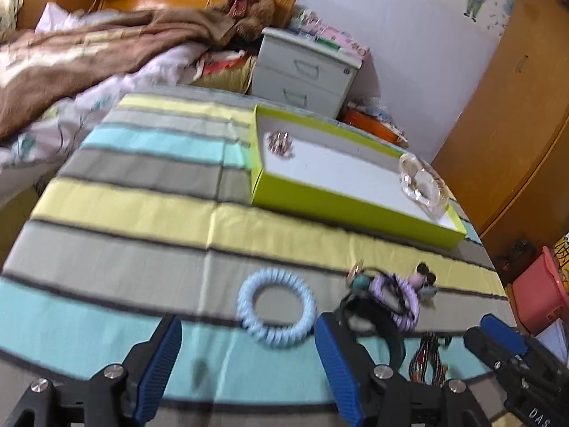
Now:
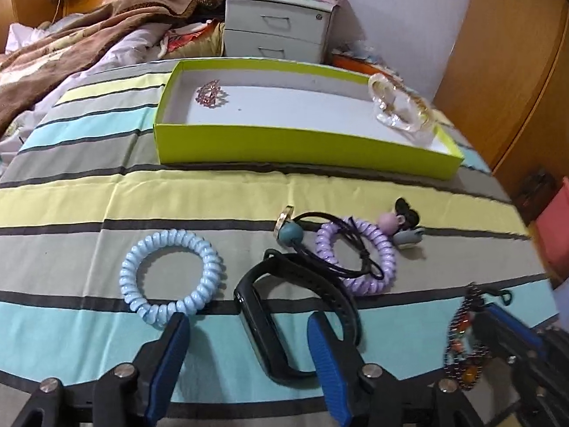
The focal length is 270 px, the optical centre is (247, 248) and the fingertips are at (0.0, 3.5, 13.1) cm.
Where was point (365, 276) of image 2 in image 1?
[402, 317]
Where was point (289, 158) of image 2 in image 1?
[348, 218]
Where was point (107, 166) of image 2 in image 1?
[200, 192]
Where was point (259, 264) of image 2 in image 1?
[347, 303]
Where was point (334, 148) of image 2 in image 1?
[378, 217]
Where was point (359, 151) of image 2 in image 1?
[394, 221]
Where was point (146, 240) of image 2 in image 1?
[259, 274]
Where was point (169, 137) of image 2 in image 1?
[266, 184]
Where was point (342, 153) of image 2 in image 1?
[383, 221]
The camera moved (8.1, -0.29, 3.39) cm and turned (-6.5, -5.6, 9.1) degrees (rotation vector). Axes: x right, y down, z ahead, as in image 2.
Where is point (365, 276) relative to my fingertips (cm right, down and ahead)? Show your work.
Match in image 1: (402, 317)
Lens distortion: too large to triangulate
Depth by eye ≈ 13.9 cm
Right of the camera ≈ 6.6 cm
Down from the camera ≈ 1.6 cm
From the fingertips = (right, down, depth) − fingertips = (6.6, 1.6, 13.9) − (0.0, 3.5, 13.1) = (6.6, -1.9, 0.8) cm
Between the fingers? no
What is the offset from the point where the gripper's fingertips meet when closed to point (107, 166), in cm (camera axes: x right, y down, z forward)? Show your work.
Match in image 1: (200, 192)
Lens distortion: too large to triangulate
Depth by eye ≈ 18.2 cm
Right of the camera ≈ -10.8 cm
Down from the camera ≈ -6.3 cm
From the fingertips = (right, down, depth) − fingertips = (-10.8, -6.3, 18.2) − (0.0, 3.5, 13.1) = (-10.8, -9.8, 5.1) cm
Between the fingers? no
